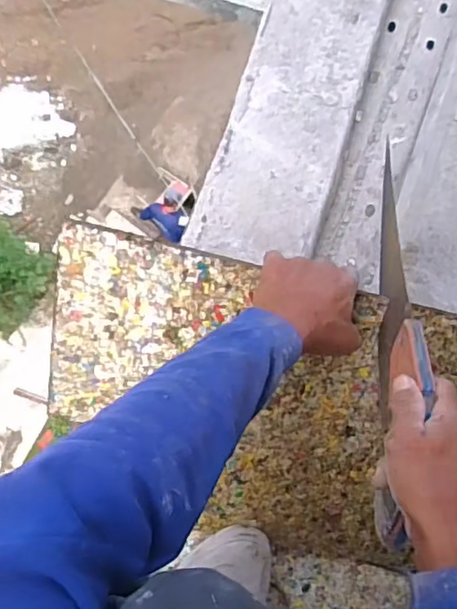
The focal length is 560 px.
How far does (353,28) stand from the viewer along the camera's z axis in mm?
801

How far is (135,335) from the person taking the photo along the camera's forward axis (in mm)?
568

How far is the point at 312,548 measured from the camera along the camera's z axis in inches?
24.92

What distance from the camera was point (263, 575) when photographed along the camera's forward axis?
59.3cm

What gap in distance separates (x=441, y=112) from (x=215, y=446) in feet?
2.080

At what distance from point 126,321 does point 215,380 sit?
218 mm

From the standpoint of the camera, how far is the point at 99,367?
22.80 inches

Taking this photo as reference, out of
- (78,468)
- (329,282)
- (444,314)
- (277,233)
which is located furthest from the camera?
(277,233)

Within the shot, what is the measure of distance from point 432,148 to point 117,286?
48.0 centimetres

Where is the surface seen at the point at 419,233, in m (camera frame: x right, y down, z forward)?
(0.259, -0.090, 0.747)

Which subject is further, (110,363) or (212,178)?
(212,178)

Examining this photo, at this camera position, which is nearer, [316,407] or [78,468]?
[78,468]

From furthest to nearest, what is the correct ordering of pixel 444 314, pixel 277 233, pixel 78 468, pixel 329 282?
pixel 277 233 → pixel 444 314 → pixel 329 282 → pixel 78 468

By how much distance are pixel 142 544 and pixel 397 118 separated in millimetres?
718

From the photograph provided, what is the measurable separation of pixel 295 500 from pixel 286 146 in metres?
0.455

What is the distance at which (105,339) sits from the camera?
0.570 meters

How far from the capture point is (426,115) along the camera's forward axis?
0.812m

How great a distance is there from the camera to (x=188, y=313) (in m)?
0.554

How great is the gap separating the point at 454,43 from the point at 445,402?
1.996 feet

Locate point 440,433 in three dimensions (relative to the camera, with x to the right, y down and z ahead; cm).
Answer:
(15.4, 9.5, 38.0)

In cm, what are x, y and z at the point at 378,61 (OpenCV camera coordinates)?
(21.8, -33.4, 84.2)

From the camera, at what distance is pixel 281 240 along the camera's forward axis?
74.3 cm
